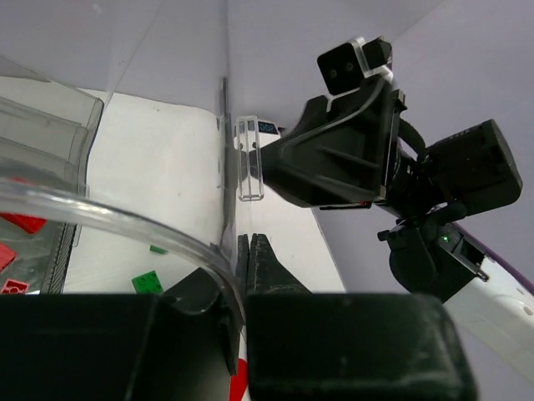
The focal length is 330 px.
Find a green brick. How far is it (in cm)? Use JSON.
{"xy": [147, 283], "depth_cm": 43.3}
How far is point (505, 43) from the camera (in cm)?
54.7
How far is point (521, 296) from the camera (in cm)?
27.5
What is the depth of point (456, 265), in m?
0.274
